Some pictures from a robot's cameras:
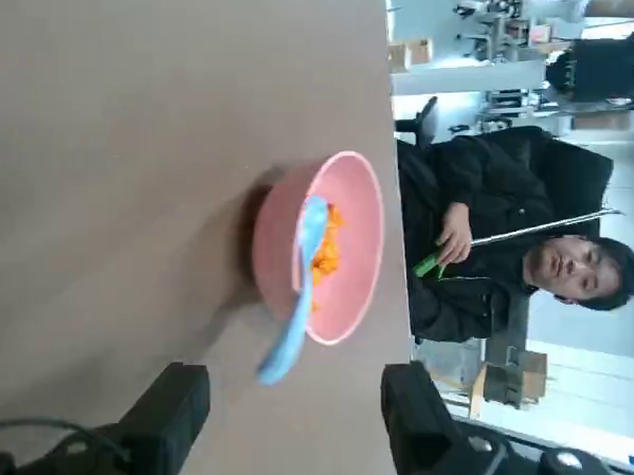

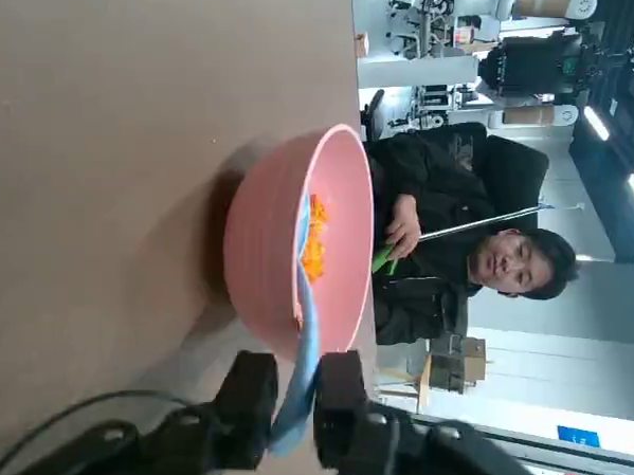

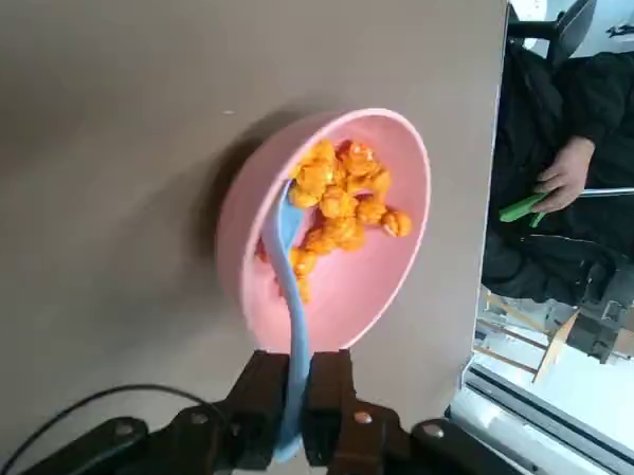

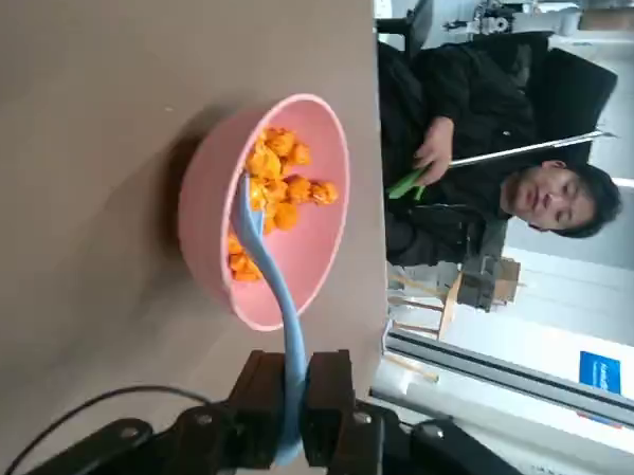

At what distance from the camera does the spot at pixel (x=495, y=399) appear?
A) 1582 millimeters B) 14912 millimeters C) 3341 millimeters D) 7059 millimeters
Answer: C
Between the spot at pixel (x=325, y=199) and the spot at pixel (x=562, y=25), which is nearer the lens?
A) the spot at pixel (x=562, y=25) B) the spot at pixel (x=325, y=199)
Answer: B
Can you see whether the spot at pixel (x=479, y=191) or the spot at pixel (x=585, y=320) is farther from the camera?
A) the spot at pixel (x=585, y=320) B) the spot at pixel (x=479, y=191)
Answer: A
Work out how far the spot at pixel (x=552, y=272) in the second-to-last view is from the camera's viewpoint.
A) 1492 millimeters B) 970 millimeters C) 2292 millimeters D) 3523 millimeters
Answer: B
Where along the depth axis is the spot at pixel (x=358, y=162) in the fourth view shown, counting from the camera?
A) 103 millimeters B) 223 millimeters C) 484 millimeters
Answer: C
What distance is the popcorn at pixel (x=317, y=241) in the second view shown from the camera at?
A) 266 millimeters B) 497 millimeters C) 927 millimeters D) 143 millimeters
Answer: A
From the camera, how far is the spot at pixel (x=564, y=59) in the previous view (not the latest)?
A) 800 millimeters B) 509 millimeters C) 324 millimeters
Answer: A
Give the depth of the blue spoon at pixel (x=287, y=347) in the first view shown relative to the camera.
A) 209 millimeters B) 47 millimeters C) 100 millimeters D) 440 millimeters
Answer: A
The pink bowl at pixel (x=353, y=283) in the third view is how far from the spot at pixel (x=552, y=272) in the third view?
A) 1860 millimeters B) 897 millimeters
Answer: B
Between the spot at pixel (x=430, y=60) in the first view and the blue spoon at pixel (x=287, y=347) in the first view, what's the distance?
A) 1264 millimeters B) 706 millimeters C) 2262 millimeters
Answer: C
